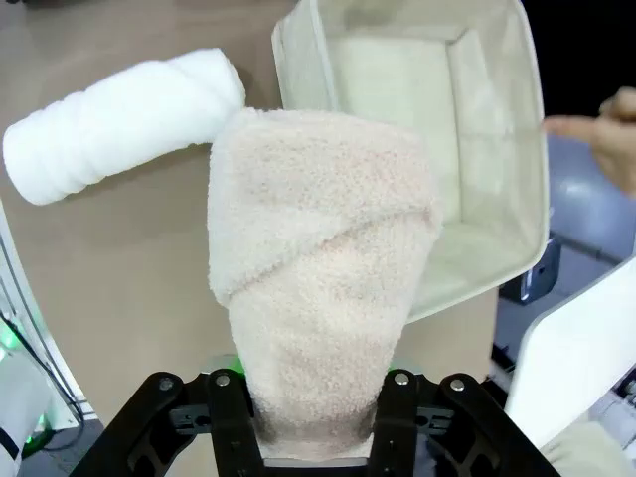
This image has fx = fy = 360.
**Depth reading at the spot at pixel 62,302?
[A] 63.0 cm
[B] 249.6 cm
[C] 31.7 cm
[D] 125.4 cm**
[C]

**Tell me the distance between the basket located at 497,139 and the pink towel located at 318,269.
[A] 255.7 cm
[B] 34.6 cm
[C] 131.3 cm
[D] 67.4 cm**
[B]

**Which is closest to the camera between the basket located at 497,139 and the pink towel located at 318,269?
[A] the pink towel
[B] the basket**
[A]

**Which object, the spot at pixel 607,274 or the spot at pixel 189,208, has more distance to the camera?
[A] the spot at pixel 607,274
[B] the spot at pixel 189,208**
[A]

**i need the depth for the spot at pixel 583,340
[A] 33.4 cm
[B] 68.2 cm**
[B]

